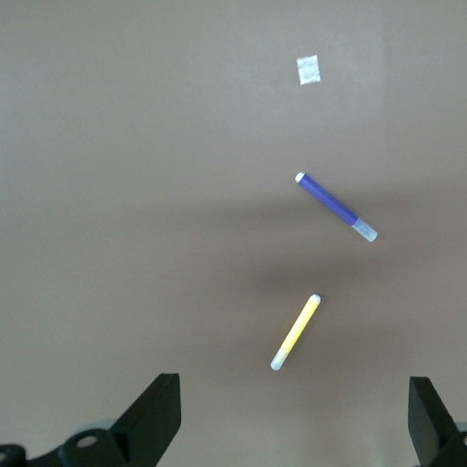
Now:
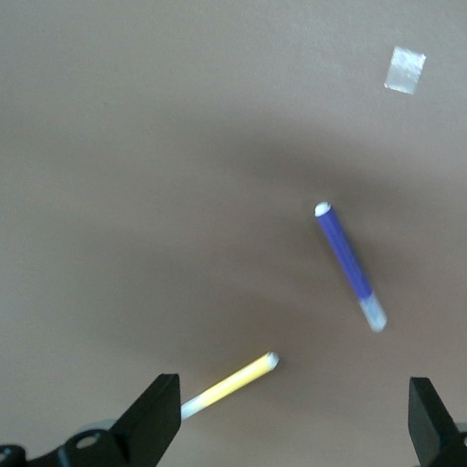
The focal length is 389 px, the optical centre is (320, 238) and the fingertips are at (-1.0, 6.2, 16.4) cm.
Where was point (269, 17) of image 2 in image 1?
[216, 77]
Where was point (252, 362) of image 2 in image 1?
[304, 306]
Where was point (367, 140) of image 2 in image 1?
[307, 121]
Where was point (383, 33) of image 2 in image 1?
[285, 54]
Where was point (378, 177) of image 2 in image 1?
[324, 140]
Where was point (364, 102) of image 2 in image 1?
[294, 99]
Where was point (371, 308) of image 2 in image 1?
[362, 227]
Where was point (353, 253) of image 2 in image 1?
[332, 196]
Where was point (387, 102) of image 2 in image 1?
[307, 93]
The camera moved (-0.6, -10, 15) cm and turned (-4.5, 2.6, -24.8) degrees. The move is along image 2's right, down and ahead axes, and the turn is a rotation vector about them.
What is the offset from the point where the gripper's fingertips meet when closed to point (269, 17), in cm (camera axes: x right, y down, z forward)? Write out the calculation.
Same point in image 1: (216, 77)
Lens distortion: small
Without the rotation = (216, 77) rotated by (4.5, -2.6, 24.8) degrees = (281, 4)
Disparity in y = 4 - 17 = -13 px
Pixels from centre = 4 - 238 = -234 px
Depth = (focal length * move down - pixels from centre * move ahead) / disparity = (389 * (-10) - (-234) * 15) / (-13) = (-3890 - (-3510)) / (-13) = -380 / (-13) = 29.2 cm
Right of the camera ~ -3.8 cm
Down from the camera ~ -16.8 cm
Offset = (right, down, depth) - fingertips = (-3.8, -16.8, 29.2) - (-1.0, 6.2, 16.4) = (-2.8, -23.0, 12.8) cm
Between the fingers? no
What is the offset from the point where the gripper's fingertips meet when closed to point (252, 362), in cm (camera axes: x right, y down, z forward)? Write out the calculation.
Same point in image 1: (304, 306)
Lens distortion: small
Without the rotation = (304, 306) rotated by (4.5, -2.6, 24.8) degrees = (267, 259)
Disparity in y = 259 - 362 = -103 px
Pixels from centre = 259 - 238 = 21 px
Depth = (focal length * move down - pixels from centre * move ahead) / disparity = (389 * (-10) - 21 * 15) / (-103) = (-3890 - 315) / (-103) = -4205 / (-103) = 40.8 cm
Right of the camera = (x - centre x) * depth / focal length = (252 - 320) * 40.8 / 389 = -7.1 cm
Down from the camera = (y - centre y) * depth / focal length = (362 - 238) * 40.8 / 389 = 13.0 cm
Offset = (right, down, depth) - fingertips = (-7.1, 13.0, 40.8) - (-1.0, 6.2, 16.4) = (-6.1, 6.8, 24.4) cm
Between the fingers? no
